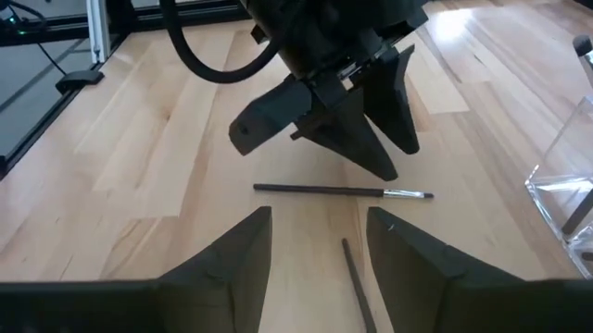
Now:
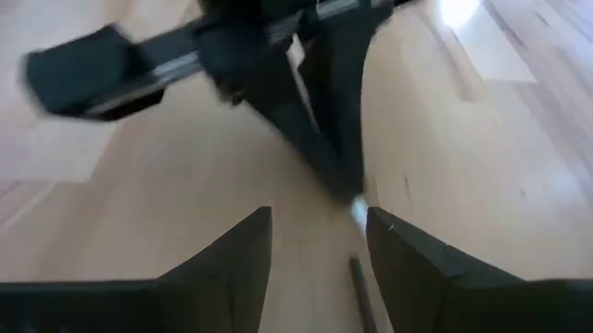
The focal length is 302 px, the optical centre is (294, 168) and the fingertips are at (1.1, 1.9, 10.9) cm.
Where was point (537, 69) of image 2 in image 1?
[470, 100]
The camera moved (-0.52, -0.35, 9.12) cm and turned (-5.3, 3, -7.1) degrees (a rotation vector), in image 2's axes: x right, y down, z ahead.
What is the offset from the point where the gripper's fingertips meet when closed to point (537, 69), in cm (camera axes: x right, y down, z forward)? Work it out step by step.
Match in image 1: (470, 100)
Lens distortion: small
Without the rotation = (470, 100) rotated by (5.3, -3, 7.1) degrees = (462, 94)
Shift in x = 462 - 537 = -75 px
Pixels from centre = 462 - 294 = 168 px
Depth = (focal length * move right - pixels from centre * move ahead) / shift = (302 * (-0.52) - 168 * 9.12) / (-75) = (-157.04 - 1532.16) / (-75) = -1689.2 / (-75) = 22.5 cm
Right of the camera ≈ 18.4 cm
Down from the camera ≈ -7.5 cm
From the fingertips = (right, down, depth) - fingertips = (18.4, -7.5, 22.5) - (1.1, 1.9, 10.9) = (17.3, -9.4, 11.6) cm
Would closing now pinch that exact spot? no
